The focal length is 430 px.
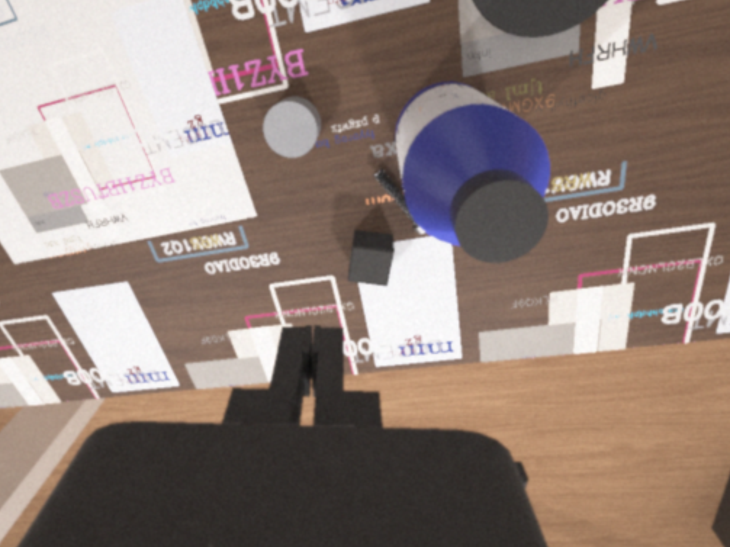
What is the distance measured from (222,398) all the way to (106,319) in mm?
1469

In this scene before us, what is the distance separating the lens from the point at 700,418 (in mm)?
1670

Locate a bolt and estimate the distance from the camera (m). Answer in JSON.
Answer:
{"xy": [395, 196], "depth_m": 0.283}

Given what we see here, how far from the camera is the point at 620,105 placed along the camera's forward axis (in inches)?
10.36

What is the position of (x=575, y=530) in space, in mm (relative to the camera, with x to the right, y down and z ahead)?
(940, 1161, 2041)

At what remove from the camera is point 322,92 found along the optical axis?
0.260 m

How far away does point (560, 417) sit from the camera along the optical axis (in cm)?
168.9

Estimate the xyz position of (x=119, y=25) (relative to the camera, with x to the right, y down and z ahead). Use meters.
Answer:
(-0.146, -0.148, 0.242)

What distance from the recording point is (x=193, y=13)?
0.239 metres

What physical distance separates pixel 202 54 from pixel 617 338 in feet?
1.171

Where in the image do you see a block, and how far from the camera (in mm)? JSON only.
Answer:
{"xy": [370, 258], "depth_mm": 285}

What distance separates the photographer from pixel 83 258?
322 millimetres

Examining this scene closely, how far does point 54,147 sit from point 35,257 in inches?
3.91

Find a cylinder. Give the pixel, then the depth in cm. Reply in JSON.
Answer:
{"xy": [292, 126], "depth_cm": 25.1}

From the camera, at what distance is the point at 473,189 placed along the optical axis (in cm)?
14.5

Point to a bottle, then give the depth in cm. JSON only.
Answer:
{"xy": [470, 170], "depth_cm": 15.8}

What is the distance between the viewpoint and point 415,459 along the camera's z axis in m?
0.093
